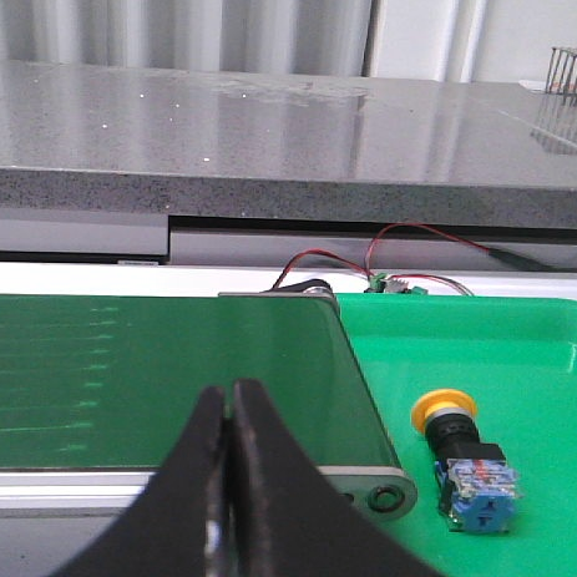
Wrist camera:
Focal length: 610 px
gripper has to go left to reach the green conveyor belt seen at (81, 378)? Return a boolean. True
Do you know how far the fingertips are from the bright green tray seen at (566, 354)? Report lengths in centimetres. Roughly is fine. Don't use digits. Forty-four centimetres
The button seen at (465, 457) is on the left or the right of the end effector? Right
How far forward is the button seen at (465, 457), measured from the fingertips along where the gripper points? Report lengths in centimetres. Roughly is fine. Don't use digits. Seventeen centimetres
